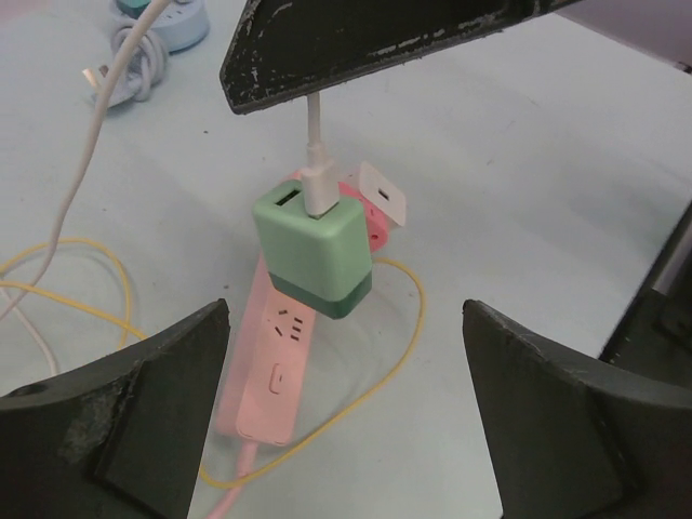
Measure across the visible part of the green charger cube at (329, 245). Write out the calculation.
Real size ~ 4.2 cm
Endpoints: (266, 261), (366, 236)
Size in pixels = sqrt((366 - 266)**2 + (261 - 236)**2) = 103 px
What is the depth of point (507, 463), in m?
0.106
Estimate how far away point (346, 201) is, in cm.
15.2
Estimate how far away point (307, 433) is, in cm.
28.1
